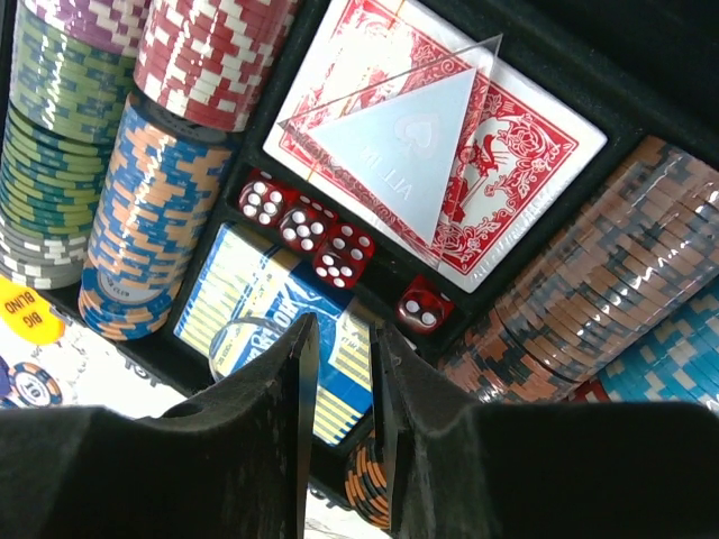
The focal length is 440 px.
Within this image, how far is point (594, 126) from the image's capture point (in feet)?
0.411

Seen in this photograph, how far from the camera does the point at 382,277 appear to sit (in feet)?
0.581

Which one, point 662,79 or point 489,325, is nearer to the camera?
point 662,79

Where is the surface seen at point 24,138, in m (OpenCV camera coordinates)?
(-0.120, -0.048, 0.154)

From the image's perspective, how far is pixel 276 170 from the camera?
0.159 m

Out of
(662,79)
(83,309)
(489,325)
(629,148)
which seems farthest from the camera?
(83,309)

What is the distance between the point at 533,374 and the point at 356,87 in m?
0.106

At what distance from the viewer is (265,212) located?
0.163 m

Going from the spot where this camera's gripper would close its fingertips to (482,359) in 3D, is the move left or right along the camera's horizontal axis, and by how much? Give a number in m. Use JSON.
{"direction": "right", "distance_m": 0.046}

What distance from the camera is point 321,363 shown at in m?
0.183

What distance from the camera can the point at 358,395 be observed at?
18.4 cm

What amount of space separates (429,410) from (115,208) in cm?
13.7

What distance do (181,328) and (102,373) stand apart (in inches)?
4.56

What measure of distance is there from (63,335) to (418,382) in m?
0.266

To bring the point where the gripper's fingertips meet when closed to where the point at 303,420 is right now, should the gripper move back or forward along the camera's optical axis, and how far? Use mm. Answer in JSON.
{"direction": "back", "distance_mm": 32}

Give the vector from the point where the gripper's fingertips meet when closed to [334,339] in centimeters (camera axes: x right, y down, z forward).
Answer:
(-0.6, 0.7, 2.7)

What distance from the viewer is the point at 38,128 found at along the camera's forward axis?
152 mm

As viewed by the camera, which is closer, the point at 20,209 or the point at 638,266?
the point at 638,266

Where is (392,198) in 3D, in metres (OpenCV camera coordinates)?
(0.010, -0.024, 0.142)

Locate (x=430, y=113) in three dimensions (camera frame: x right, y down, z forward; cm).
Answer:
(2.0, -4.7, 12.9)

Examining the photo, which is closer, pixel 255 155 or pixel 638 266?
pixel 638 266

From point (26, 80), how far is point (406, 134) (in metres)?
0.127

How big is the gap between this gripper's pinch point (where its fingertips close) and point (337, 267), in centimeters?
2.6

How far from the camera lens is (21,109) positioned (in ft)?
0.492

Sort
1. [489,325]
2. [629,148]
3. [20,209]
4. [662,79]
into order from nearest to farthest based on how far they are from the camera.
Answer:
[662,79] → [629,148] → [489,325] → [20,209]

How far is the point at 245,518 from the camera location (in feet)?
0.224

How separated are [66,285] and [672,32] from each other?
23.5cm
